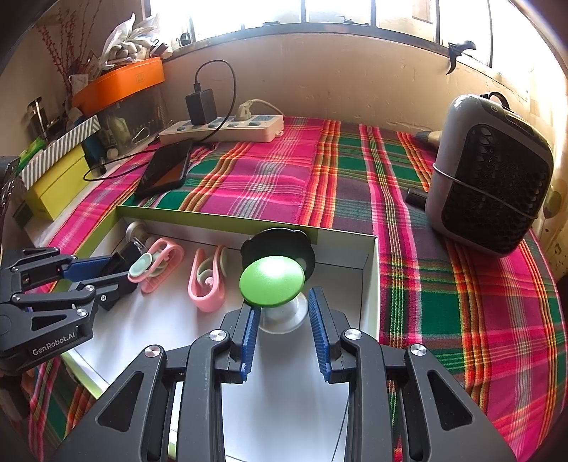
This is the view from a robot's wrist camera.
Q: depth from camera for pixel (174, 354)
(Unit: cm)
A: Somewhere near 6.6 centimeters.
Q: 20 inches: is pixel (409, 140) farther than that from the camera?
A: Nope
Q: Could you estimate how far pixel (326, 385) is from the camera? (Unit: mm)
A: Approximately 100 millimeters.
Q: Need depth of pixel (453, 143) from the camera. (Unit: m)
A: Around 0.114 meters.
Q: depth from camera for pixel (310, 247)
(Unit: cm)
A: Approximately 13.2 centimeters.
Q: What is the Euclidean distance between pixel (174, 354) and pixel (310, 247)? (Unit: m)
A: Estimated: 0.095 meters.
